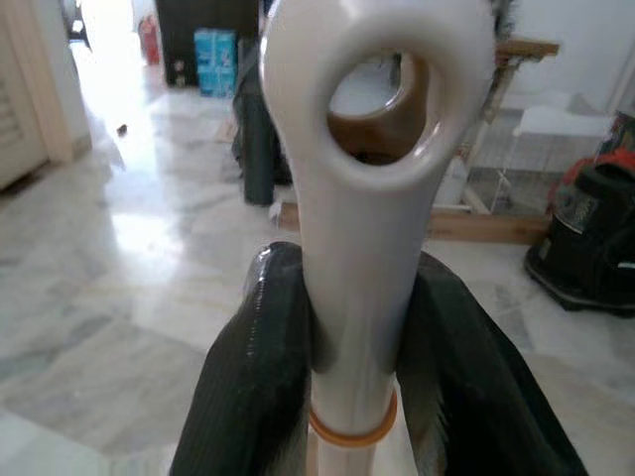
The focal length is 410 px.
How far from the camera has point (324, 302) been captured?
7.3cm

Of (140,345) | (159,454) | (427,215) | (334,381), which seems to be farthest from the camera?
(140,345)

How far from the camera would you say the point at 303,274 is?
7.6cm

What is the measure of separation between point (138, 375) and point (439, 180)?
101.0 cm

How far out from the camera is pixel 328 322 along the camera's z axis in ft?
0.248

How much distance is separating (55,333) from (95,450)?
13.68 inches

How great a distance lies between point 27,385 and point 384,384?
1.067 m

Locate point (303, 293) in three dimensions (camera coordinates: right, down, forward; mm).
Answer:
(-3, 10, 73)

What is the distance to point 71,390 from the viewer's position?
875 mm

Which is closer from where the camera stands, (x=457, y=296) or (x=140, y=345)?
(x=457, y=296)

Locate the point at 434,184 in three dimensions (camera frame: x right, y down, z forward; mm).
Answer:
(17, -8, 61)

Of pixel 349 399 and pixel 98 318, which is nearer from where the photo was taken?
pixel 349 399

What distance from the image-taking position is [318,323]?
78mm

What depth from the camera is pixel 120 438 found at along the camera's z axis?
806 millimetres

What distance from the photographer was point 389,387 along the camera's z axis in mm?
94

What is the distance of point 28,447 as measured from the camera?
0.789 meters

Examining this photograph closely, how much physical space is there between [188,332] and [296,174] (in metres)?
1.058

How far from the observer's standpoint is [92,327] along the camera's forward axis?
1.021m

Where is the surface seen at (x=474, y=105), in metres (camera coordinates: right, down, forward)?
(0.023, -0.019, 0.060)

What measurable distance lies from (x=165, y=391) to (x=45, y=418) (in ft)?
0.770

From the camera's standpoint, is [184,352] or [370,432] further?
[184,352]

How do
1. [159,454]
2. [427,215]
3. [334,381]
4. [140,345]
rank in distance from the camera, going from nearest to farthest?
[427,215]
[334,381]
[159,454]
[140,345]
